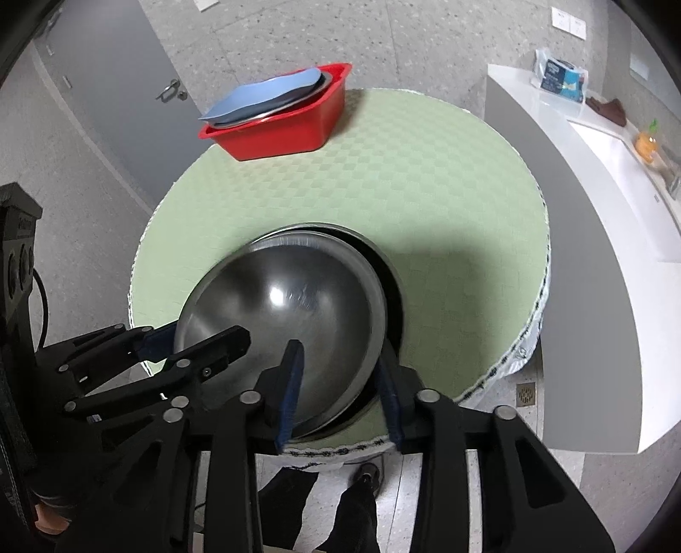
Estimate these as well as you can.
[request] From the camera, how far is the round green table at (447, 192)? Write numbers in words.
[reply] twenty-five centimetres
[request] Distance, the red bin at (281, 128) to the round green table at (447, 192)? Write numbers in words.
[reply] twenty-two centimetres
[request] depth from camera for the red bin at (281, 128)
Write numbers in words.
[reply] twenty-nine centimetres
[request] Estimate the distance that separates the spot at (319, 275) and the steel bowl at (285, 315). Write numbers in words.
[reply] three centimetres
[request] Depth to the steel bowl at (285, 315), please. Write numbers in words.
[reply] sixteen centimetres
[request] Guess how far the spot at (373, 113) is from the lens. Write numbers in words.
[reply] thirty-six centimetres
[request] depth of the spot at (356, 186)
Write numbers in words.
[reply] twenty-eight centimetres
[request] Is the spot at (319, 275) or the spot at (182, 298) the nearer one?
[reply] the spot at (319, 275)
